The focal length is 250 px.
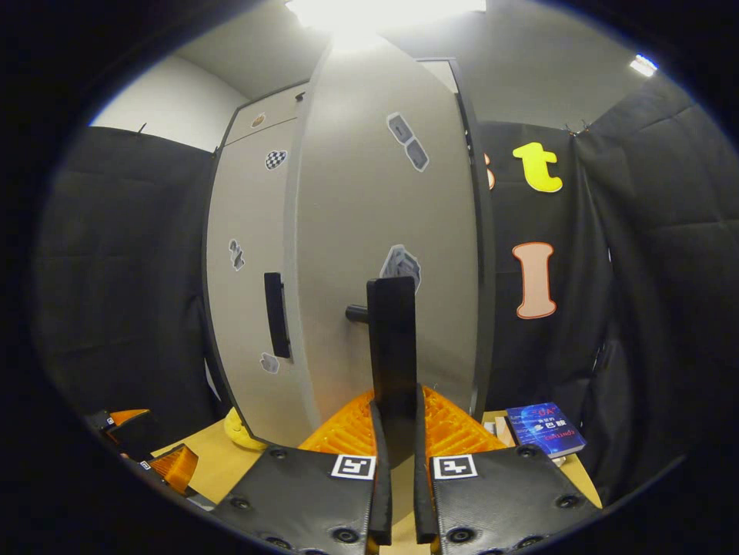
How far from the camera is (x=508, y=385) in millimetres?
784

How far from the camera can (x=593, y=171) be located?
1.948ft

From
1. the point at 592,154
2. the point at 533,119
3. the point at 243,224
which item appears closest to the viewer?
the point at 243,224

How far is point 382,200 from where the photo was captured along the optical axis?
14.3 cm

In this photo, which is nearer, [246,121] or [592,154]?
[246,121]

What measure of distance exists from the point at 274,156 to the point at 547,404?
69.3cm

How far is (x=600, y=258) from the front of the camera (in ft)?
2.08

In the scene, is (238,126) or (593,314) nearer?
(238,126)

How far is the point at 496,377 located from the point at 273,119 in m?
1.05

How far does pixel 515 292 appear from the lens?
792 millimetres

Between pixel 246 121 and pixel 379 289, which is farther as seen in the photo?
pixel 246 121

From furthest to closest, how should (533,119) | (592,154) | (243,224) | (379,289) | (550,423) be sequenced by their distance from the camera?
1. (533,119)
2. (592,154)
3. (550,423)
4. (243,224)
5. (379,289)

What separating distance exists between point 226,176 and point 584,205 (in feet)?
3.67

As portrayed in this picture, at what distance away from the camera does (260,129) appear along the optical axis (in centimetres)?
17.8

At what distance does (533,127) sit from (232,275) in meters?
1.25

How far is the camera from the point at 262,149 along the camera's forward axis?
0.18 m

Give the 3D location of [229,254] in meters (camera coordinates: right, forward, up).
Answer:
(-0.120, 0.187, 0.022)

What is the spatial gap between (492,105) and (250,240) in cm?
125.2

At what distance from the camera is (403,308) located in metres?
0.11

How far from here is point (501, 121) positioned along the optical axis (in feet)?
2.58

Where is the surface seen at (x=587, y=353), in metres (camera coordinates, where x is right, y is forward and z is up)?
(0.828, 0.637, -0.334)

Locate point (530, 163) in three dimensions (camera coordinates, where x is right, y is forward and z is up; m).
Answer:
(0.635, 0.760, 0.546)

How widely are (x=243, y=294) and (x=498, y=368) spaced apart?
941 millimetres
